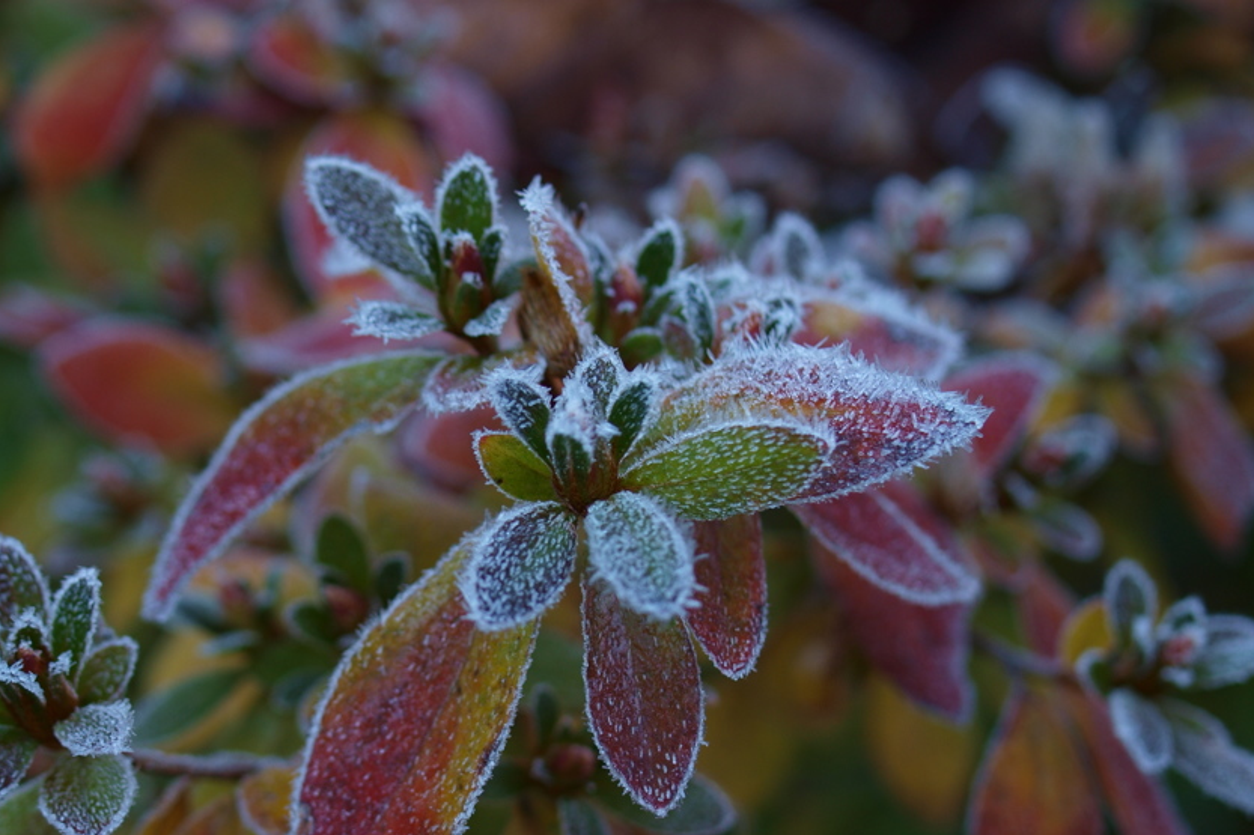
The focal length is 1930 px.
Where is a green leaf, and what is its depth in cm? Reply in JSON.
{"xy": [729, 468], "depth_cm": 18.4}
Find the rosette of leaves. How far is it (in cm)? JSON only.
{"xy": [14, 734], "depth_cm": 20.3}
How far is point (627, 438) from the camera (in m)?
0.191
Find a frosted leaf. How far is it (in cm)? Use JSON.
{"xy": [830, 403], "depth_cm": 18.6}
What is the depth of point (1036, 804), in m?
0.242
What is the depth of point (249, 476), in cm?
21.6
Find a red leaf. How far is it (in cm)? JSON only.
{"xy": [398, 756], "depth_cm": 19.2}
